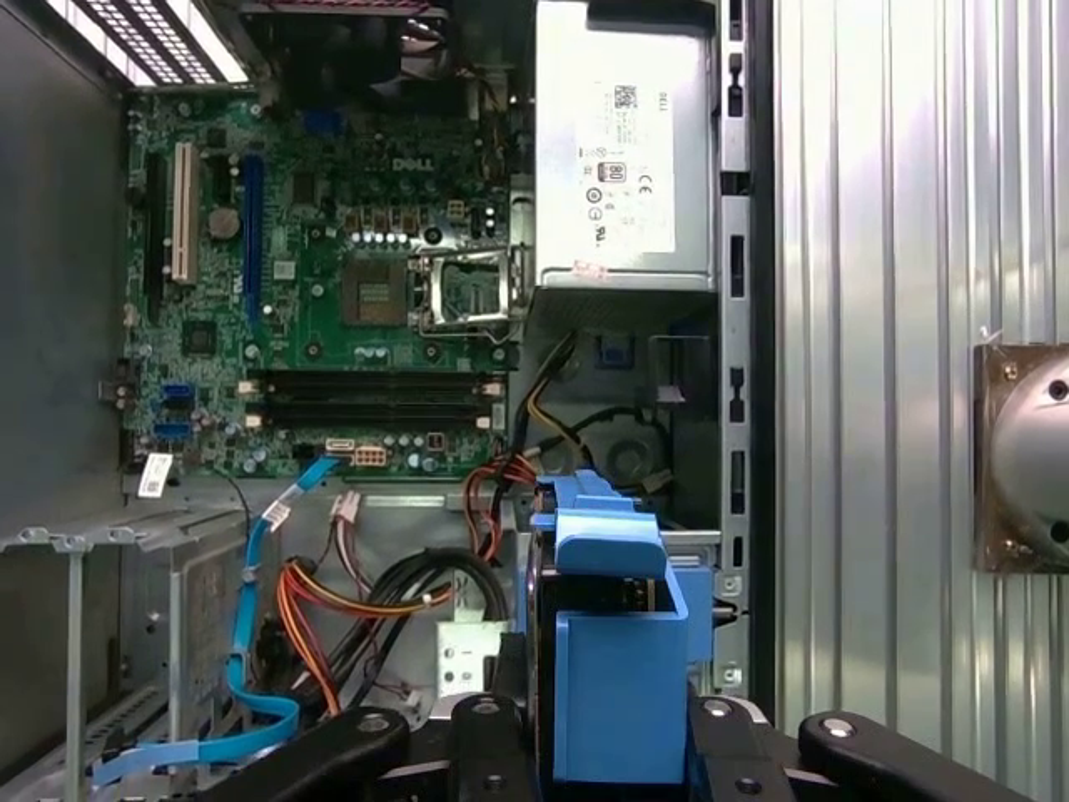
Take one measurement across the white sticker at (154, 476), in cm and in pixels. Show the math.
Real span ≈ 2.4 cm
Edges: (148, 496), (162, 453)
Span in the image = √((162 − 148)² + (496 − 453)²) = 45 px
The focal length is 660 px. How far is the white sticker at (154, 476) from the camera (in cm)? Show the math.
Distance from the camera = focal length × real span ÷ span in the image = 660 × 2.4 ÷ 45 = 35.2 cm
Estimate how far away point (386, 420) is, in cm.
42.0
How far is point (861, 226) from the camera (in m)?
0.464
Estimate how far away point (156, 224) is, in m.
0.415
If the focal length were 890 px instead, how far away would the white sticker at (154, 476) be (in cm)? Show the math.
Distance from the camera = focal length × real span ÷ span in the image = 890 × 2.4 ÷ 45 = 47.5 cm
